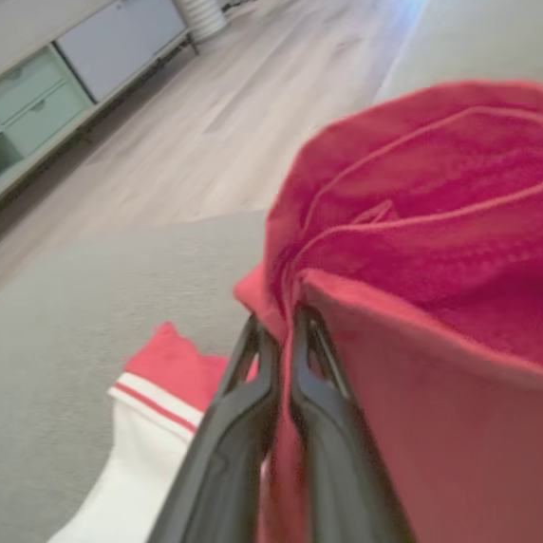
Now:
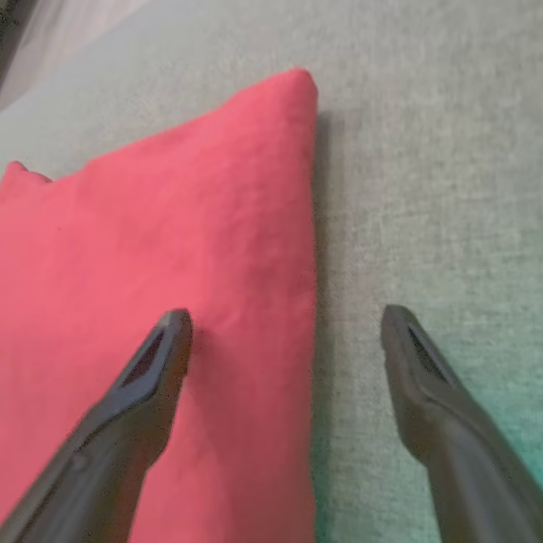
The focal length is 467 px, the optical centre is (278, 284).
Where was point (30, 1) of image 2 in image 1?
[108, 129]
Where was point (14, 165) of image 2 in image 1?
[165, 324]
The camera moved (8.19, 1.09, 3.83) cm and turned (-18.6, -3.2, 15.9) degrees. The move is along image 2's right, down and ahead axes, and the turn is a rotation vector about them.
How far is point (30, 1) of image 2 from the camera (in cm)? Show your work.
Match in image 1: (108, 129)
Lens distortion: too large to triangulate
Estimated depth ~ 209.7 cm
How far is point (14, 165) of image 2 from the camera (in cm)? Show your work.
Match in image 1: (165, 324)
Lens distortion: small
With the camera's turn undone = (165, 324) rotated by (18.6, 3.2, -15.9) degrees = (185, 199)
Shift in x = 185 - 14 = 171 px
Pixels from centre = 185 - 278 = -93 px
Depth = (focal length * move right - pixels from centre * move ahead) / shift = (467 * 8.19 - (-93) * 3.83) / 171 = (3824.73 - (-356.19)) / 171 = 4180.92 / 171 = 24.4 cm
